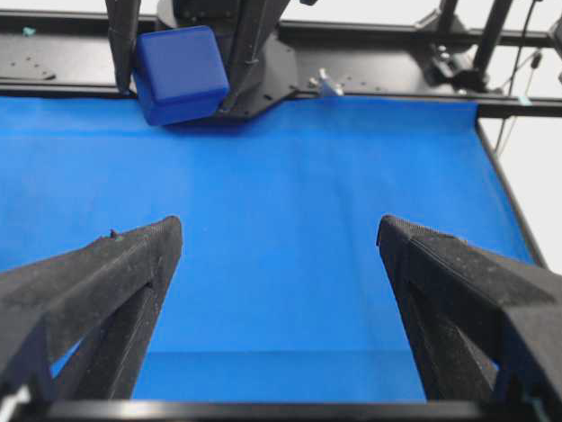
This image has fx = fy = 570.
Please report the distance between the lens and the point at [69, 115]. Give it in inches. No need to be exact. Reply in plain English.
The camera is 24 inches from the point at [69, 115].
How far away does the point at [85, 360] sit from the point where this was shot, in inches? No need to be exact. Reply in plain English.
Somewhere near 5 inches.
So how far away from us is the point at [35, 413] in this picture, in inches? No need to be exact. Reply in plain English.
Somewhere near 3 inches.
Looking at this photo, what's the depth of the point at [307, 301], in inches? No need to be exact. Reply in plain English.
It's roughly 19 inches from the lens.
How far back from the lens is the point at [126, 318], in inches? No need to be exact. Reply in plain English.
5 inches from the camera.
Which is farther from the spot the photo was taken from, the point at [119, 346] or the point at [453, 138]? Reply in plain English.
The point at [453, 138] is farther.
